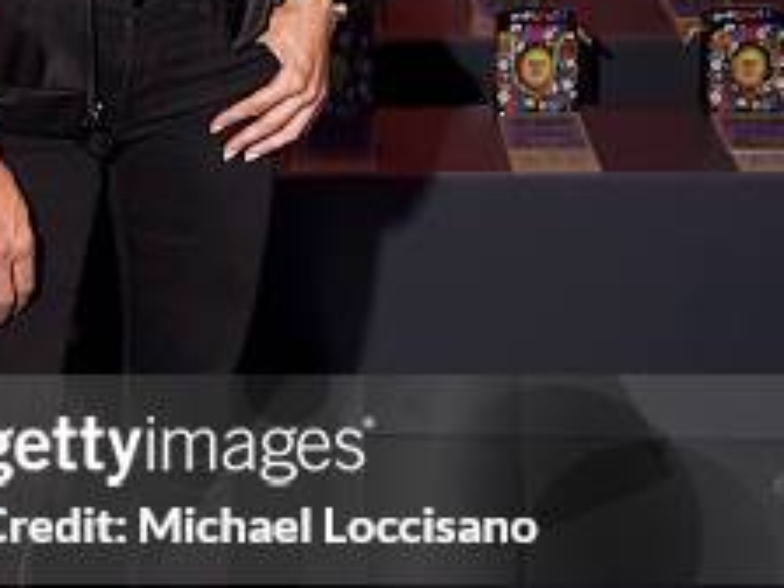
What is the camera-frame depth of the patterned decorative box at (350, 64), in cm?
341.8
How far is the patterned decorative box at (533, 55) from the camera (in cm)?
338.3
